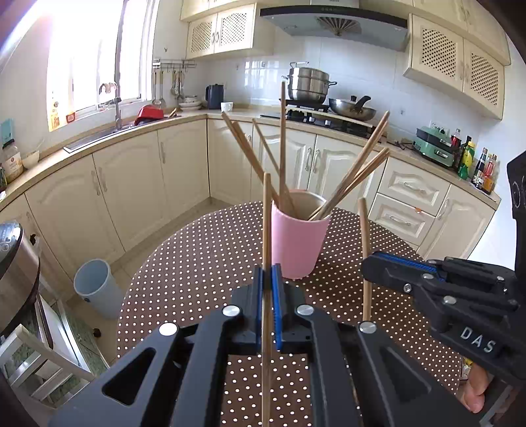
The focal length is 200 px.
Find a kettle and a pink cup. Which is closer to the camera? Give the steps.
Kettle: at (214, 92), depth ≈ 150.3 cm
Pink cup: at (296, 239), depth ≈ 25.6 cm
Compare the depths: 25.6 < 150.3
Closer to the camera: pink cup
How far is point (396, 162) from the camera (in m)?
0.856
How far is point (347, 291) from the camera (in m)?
0.299
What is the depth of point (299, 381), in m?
0.185
